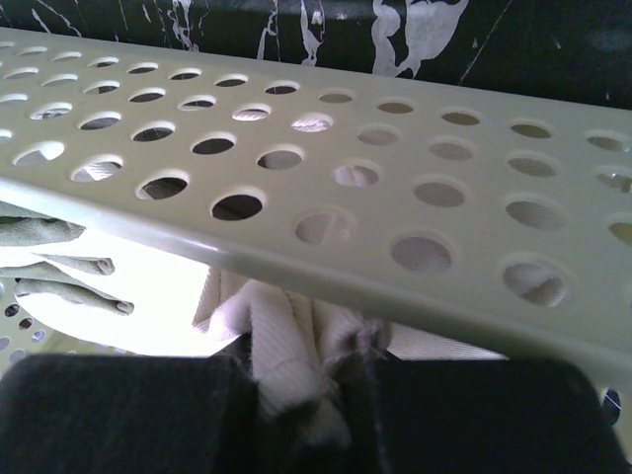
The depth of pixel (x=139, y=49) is 12.7 cm.
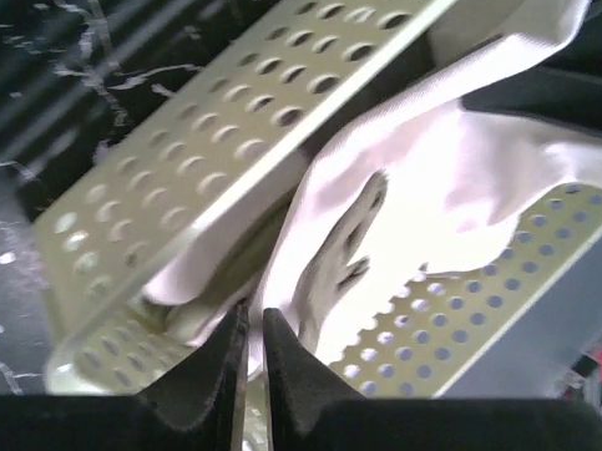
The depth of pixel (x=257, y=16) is 20.3 cm.
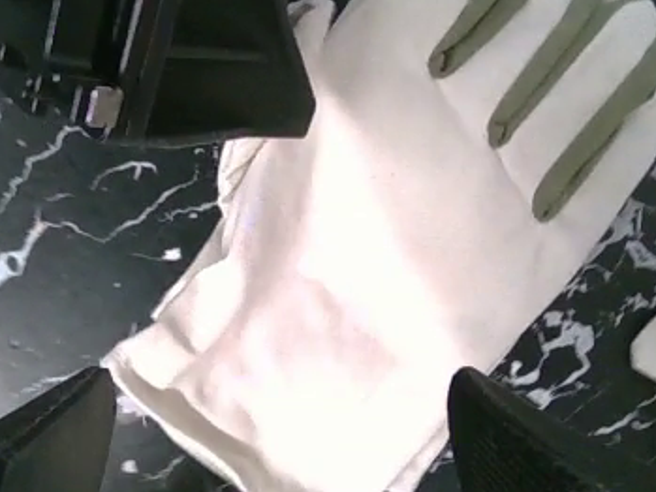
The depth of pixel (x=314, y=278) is 29.9 cm.
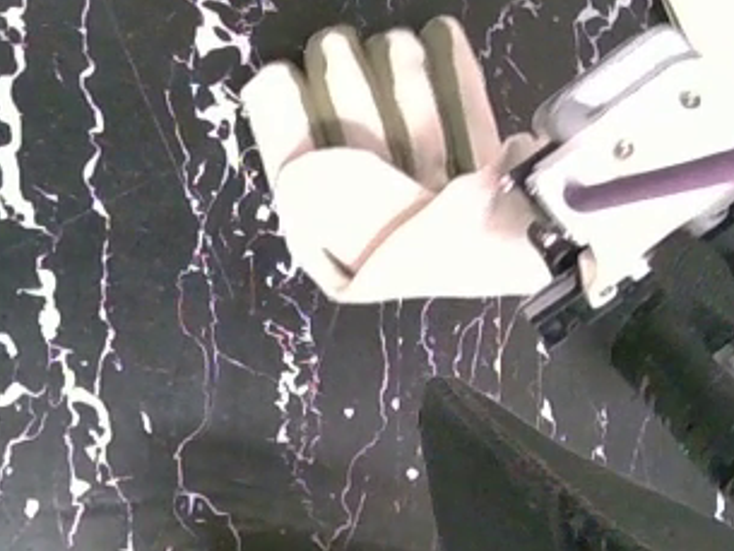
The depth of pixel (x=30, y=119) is 37.0 cm.
